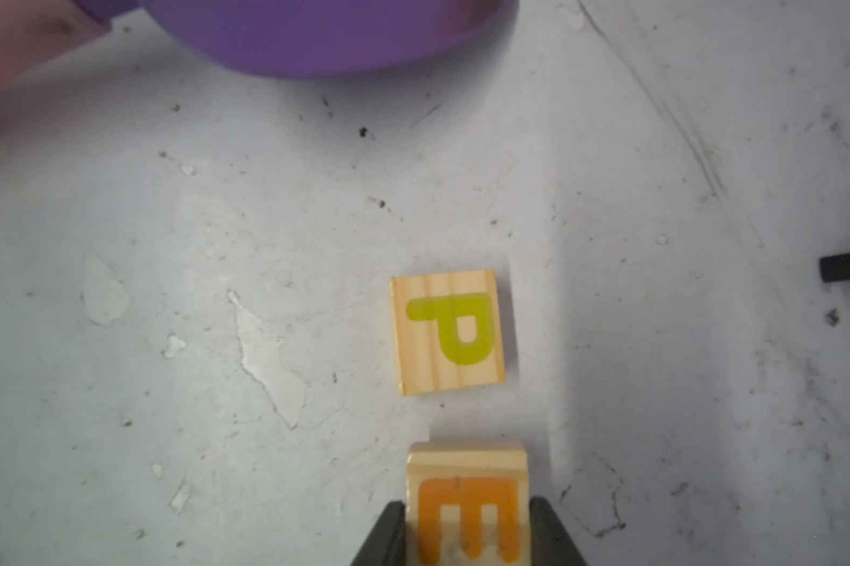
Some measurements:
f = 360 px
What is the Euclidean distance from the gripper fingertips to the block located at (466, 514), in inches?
0.4 in
